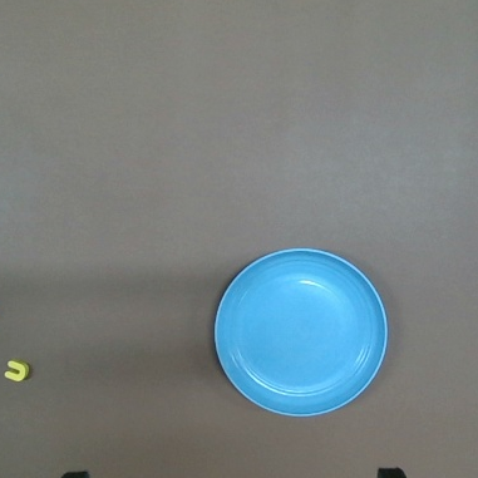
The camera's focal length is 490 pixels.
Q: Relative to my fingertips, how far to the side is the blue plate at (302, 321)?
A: 5.6 centimeters right
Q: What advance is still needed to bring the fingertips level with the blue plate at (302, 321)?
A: 41.0 centimeters
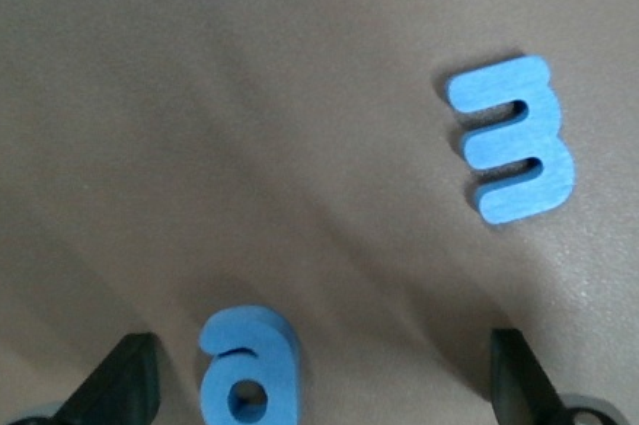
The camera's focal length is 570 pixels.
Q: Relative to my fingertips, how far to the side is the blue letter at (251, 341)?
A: 1.6 centimeters left
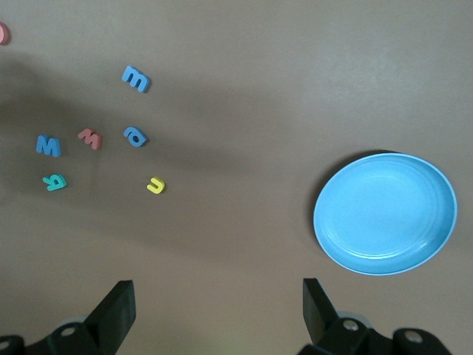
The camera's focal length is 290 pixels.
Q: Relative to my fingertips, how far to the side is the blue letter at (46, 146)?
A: 30.3 centimeters left
